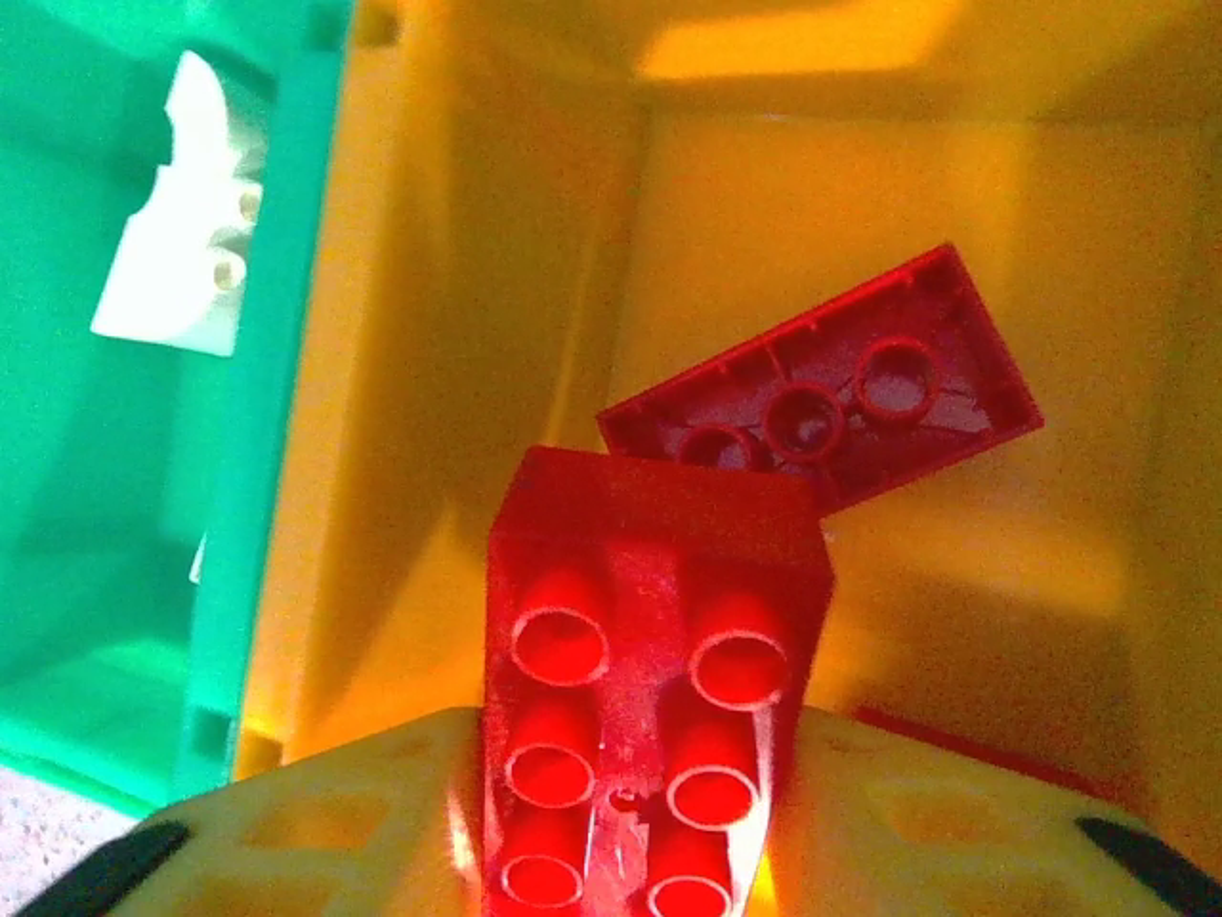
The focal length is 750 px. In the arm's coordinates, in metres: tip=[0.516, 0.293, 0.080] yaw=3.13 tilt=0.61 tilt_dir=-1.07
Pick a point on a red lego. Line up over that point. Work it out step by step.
Red lego: pixel (653, 652)
Spot straight below the gripper: (624, 744)
Error right in the image ≈ 0.010 m
Error up in the image ≈ 0.015 m
Image right, in the arm's axes = (cos(yaw), sin(yaw)) = (cos(3.13), sin(3.13)) = (-1.000, 0.012)
Image up, in the arm's axes = (-sin(yaw), cos(yaw)) = (-0.012, -1.000)
Move = error right × image right + error up × image up = 0.010 × (-1.000, 0.012) + 0.015 × (-0.012, -1.000) = (-0.010, -0.015) m
New position = tip + move = (0.516, 0.293) + (-0.010, -0.015) = (0.506, 0.278) m
Distance to move = √((-0.010)² + (-0.015)²) = 0.018 m
Already lined up (within 0.02 m)? 0.018 < 0.02, so yes
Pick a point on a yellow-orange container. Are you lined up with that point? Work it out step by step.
Yellow-orange container: pixel (443, 383)
Spot straight below the gripper: (624, 744)
Error right in the image ≈ -0.025 m
Error up in the image ≈ 0.047 m
Image right, in the arm's axes = (cos(yaw), sin(yaw)) = (cos(3.13), sin(3.13)) = (-1.000, 0.012)
Image up, in the arm's axes = (-sin(yaw), cos(yaw)) = (-0.012, -1.000)
Move = error right × image right + error up × image up = -0.025 × (-1.000, 0.012) + 0.047 × (-0.012, -1.000) = (0.024, -0.047) m
New position = tip + move = (0.516, 0.293) + (0.024, -0.047) = (0.540, 0.246) m
Distance to move = √(0.024² + (-0.047)²) = 0.053 m
Lined up (within 0.02 m)? 0.053 ≥ 0.02, so no
